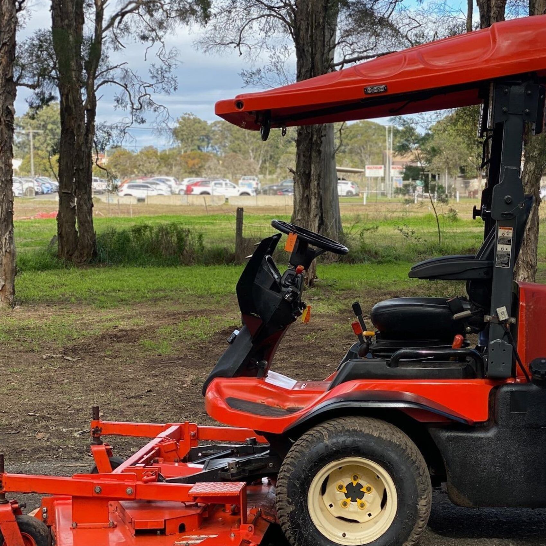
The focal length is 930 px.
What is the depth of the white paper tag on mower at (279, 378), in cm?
535.2
